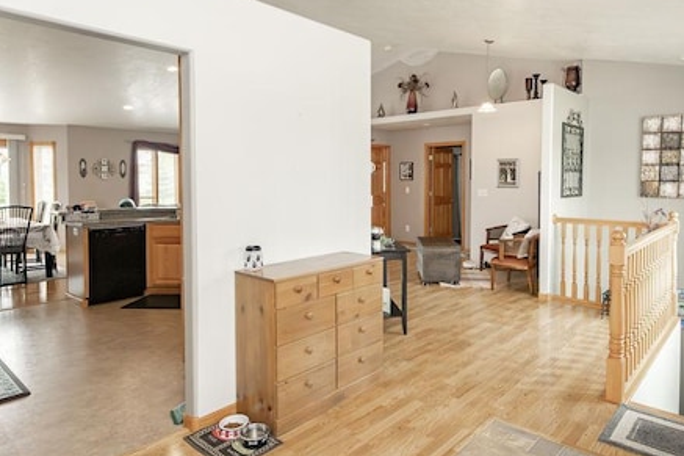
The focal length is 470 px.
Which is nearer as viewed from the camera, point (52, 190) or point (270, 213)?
point (270, 213)

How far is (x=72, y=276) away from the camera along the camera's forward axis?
5.66 meters

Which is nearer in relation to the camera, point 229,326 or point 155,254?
point 229,326

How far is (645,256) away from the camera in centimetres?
329

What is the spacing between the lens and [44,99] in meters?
6.75

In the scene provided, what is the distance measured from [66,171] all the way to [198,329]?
819 cm

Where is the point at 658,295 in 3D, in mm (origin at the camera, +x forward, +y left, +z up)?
(3740, -2584, -545)

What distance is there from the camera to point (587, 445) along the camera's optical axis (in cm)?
249

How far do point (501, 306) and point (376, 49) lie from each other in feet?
15.4

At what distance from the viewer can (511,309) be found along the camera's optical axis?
4999mm

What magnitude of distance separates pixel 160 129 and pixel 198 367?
8391 millimetres

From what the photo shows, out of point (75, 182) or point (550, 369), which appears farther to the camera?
point (75, 182)

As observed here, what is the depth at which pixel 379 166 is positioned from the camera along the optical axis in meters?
9.80

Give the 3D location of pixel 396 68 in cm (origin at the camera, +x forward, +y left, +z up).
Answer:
(873, -105, 305)

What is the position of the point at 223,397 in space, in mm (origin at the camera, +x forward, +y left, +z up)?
(2865, 675, -963)

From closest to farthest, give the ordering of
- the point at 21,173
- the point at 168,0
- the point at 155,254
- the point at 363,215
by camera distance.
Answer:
the point at 168,0 → the point at 363,215 → the point at 155,254 → the point at 21,173

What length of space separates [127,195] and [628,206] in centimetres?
918

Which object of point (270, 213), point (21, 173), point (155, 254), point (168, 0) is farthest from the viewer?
point (21, 173)

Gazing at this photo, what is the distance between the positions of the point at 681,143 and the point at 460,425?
4.78 metres

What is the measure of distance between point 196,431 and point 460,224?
771cm

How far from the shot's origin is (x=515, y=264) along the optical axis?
5562 mm

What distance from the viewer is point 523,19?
431 cm

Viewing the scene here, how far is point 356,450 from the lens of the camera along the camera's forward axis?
2.53m
